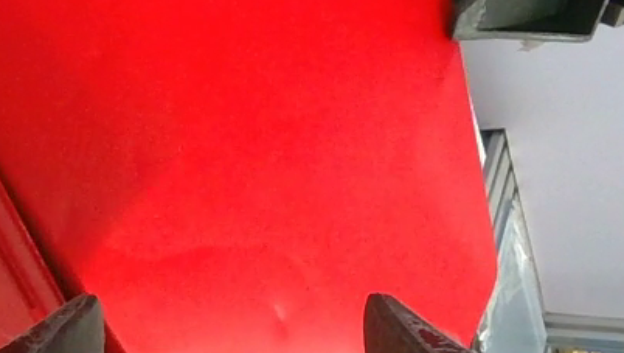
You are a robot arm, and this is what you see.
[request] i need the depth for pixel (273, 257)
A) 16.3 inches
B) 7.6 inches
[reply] B
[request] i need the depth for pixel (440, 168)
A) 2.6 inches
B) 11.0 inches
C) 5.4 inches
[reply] B
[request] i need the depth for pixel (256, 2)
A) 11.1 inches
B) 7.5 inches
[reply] B
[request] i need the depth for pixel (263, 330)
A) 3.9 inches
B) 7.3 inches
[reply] B
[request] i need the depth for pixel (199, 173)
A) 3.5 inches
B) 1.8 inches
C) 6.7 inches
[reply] C
